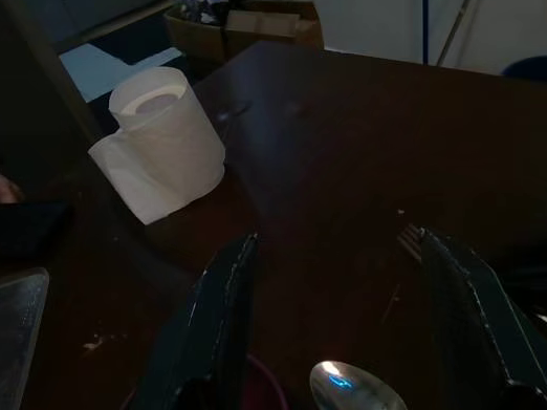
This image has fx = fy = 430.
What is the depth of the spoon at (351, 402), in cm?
25.0
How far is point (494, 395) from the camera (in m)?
0.067
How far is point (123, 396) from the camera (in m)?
0.296
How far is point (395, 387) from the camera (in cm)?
26.4
